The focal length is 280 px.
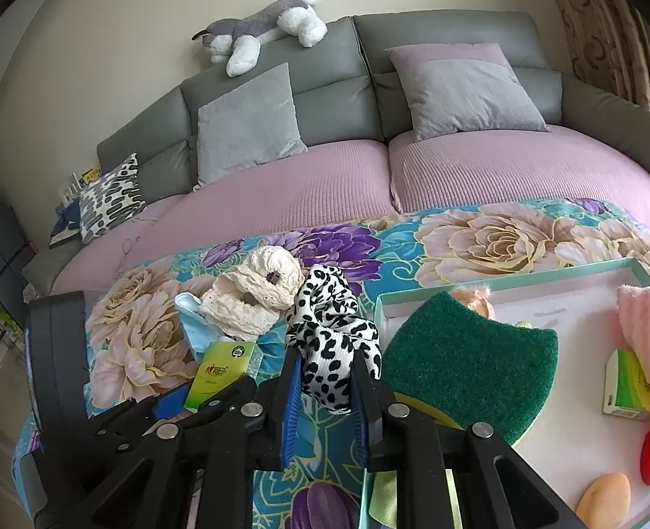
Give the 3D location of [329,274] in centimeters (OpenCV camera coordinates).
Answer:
(0.3, 0.6, 15.4)

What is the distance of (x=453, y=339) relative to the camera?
140 mm

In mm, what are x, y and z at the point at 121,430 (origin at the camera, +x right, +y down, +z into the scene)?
(-130, 102, 117)

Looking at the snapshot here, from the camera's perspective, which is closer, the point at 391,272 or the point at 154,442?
the point at 154,442

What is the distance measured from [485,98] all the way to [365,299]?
2.238ft

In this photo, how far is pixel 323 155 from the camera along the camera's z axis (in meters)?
0.72

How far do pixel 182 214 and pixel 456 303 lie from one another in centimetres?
73.2

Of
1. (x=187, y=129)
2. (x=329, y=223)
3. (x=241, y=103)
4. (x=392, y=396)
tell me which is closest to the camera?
(x=392, y=396)

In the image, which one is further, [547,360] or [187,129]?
[187,129]

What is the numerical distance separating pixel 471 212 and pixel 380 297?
21.6 centimetres

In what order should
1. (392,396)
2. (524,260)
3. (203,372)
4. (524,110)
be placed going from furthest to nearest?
(524,110)
(524,260)
(203,372)
(392,396)

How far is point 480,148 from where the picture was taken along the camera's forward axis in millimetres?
501

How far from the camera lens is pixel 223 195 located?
673 millimetres

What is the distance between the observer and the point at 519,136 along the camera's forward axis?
0.51m

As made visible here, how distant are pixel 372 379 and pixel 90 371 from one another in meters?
0.44

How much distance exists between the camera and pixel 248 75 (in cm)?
85.0

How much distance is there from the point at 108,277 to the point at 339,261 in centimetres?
78.8

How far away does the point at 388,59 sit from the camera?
2.503 feet

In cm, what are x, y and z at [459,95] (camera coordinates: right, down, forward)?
(35.6, -45.4, 57.8)

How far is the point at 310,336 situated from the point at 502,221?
31.2 centimetres

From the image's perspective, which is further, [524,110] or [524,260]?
[524,110]

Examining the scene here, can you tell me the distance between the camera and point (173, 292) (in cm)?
38.5

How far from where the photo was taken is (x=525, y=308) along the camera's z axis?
0.640 ft
